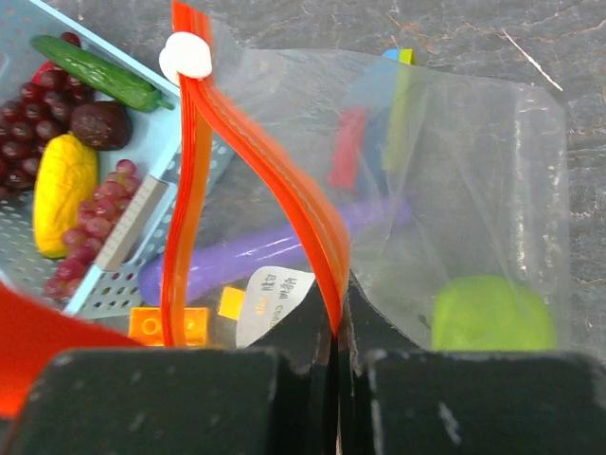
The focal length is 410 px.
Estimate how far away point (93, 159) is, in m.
0.41
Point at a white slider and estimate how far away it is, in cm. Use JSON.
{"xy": [185, 56], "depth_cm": 12.5}
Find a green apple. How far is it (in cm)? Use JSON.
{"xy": [491, 317], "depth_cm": 28.8}
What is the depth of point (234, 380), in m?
0.03
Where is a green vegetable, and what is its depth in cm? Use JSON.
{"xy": [98, 73], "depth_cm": 38.2}
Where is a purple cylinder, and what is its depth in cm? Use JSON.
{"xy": [226, 261], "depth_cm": 32.8}
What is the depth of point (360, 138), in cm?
31.5
